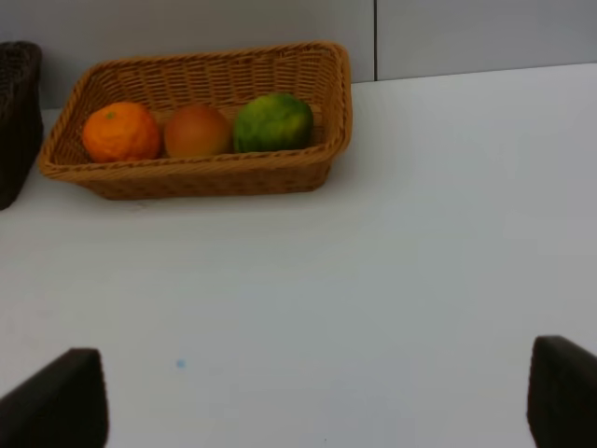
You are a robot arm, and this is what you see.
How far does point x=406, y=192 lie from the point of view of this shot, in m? 0.527 metres
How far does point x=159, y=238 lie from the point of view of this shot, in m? 0.529 metres
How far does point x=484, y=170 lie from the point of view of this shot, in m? 0.534 metres
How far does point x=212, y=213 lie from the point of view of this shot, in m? 0.543 metres
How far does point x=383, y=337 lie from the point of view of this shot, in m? 0.424 metres
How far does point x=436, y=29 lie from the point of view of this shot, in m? 0.603 metres
